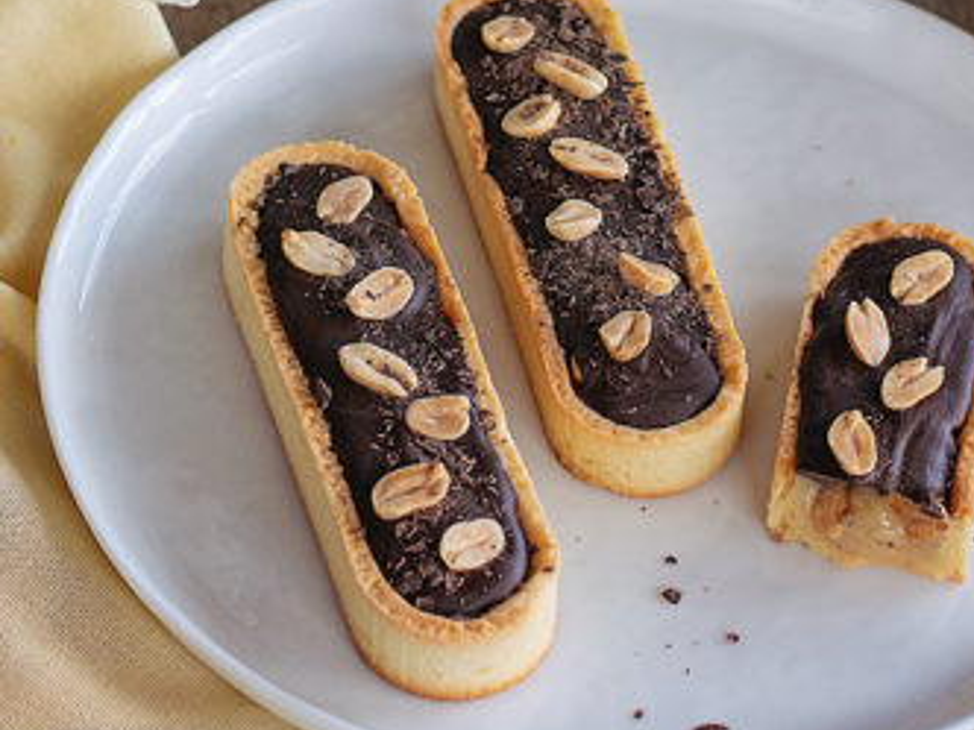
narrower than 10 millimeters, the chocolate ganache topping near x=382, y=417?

no

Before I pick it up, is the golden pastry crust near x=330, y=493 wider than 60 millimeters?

no

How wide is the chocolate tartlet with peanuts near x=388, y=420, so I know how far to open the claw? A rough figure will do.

40 millimeters

